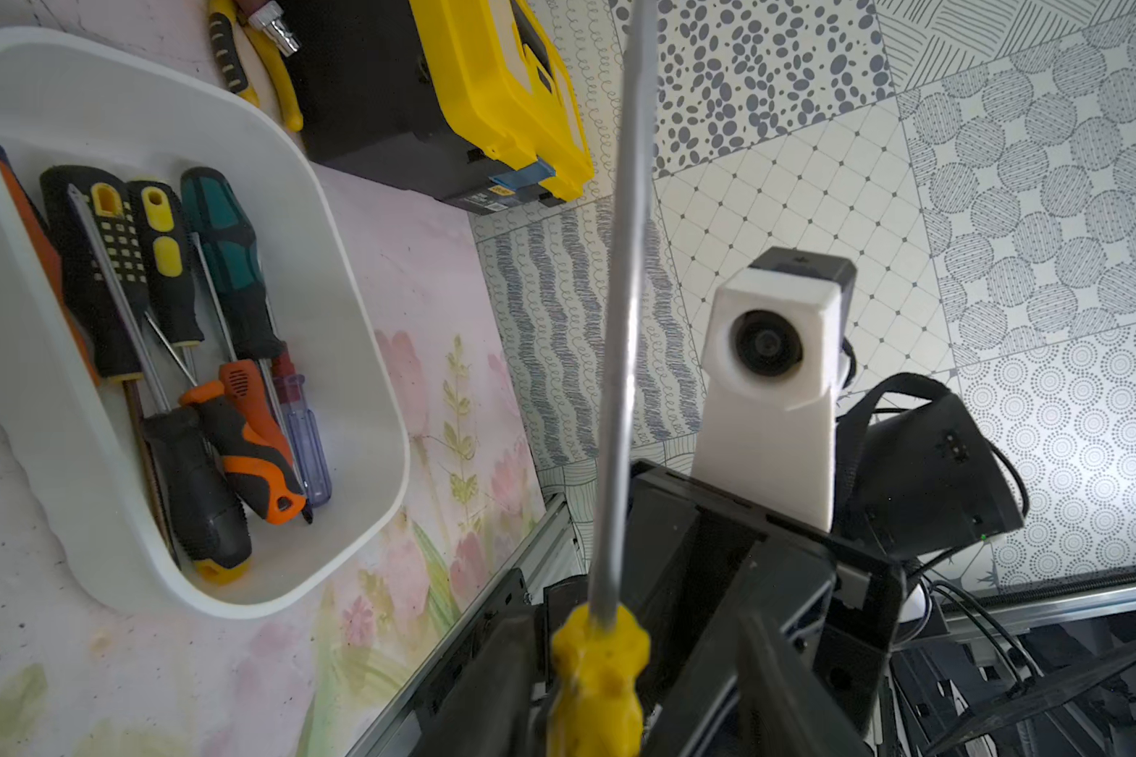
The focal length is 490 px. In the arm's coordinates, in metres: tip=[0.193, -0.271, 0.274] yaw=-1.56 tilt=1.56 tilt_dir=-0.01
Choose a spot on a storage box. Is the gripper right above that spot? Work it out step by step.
Storage box: pixel (68, 100)
Spot straight below the gripper: (636, 644)
Error right in the image ≈ -0.171 m
Error up in the image ≈ 0.190 m
Image right, in the arm's axes = (cos(yaw), sin(yaw)) = (cos(-1.56), sin(-1.56)) = (0.011, -1.000)
Image up, in the arm's axes = (-sin(yaw), cos(yaw)) = (1.000, 0.011)
Move = error right × image right + error up × image up = -0.171 × (0.011, -1.000) + 0.190 × (1.000, 0.011) = (0.188, 0.173) m
Goal = tip + move = (0.193, -0.271) + (0.188, 0.173) = (0.381, -0.098) m
Distance to move = √(0.188² + 0.173²) = 0.255 m
Lined up (within 0.02 m)? 0.255 ≥ 0.02, so no
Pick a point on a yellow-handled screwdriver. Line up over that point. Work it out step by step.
Yellow-handled screwdriver: pixel (604, 746)
Spot straight below the gripper: (636, 644)
Error right in the image ≈ 0.005 m (as if seen from straight overhead; perspective puts the point's pixel left of the landing spot)
Error up in the image ≈ -0.013 m
Image right, in the arm's axes = (cos(yaw), sin(yaw)) = (cos(-1.56), sin(-1.56)) = (0.011, -1.000)
Image up, in the arm's axes = (-sin(yaw), cos(yaw)) = (1.000, 0.011)
Move = error right × image right + error up × image up = 0.005 × (0.011, -1.000) + (-0.013) × (1.000, 0.011) = (-0.013, -0.005) m
Goal = tip + move = (0.193, -0.271) + (-0.013, -0.005) = (0.180, -0.276) m
Distance to move = √((-0.013)² + (-0.005)²) = 0.014 m
Lined up to begin with (within 0.02 m)? 0.014 < 0.02, so yes
